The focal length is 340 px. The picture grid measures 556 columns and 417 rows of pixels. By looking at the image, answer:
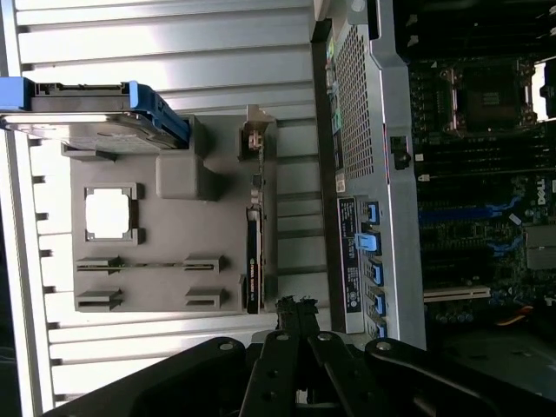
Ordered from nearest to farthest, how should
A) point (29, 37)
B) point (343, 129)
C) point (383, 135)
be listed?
1. point (383, 135)
2. point (343, 129)
3. point (29, 37)

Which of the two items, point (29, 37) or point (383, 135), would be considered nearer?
point (383, 135)

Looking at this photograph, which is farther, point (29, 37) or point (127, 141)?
point (29, 37)

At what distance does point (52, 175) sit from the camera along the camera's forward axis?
0.366m

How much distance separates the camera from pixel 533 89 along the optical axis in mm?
341

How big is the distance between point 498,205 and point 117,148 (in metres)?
0.385

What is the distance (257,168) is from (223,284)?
12.8 centimetres

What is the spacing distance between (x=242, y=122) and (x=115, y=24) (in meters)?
0.174

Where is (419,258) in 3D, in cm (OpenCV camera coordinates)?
(8.4, 2.7, 20.1)

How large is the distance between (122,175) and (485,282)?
397 millimetres

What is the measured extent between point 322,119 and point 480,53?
17.5cm

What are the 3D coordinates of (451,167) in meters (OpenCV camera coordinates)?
(0.179, -0.047, 0.348)

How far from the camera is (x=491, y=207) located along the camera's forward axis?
13.72 inches

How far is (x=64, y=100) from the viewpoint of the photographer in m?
0.210

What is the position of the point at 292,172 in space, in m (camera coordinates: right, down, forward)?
(0.016, -0.043, 0.368)

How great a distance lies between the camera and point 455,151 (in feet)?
1.143

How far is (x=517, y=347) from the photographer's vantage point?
0.310 metres

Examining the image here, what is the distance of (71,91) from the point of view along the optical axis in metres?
0.210

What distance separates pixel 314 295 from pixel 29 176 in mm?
335

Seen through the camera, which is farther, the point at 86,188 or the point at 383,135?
the point at 86,188

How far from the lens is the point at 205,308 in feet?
1.146

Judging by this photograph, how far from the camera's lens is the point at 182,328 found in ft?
1.224

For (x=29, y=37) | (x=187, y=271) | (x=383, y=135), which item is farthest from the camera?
(x=29, y=37)
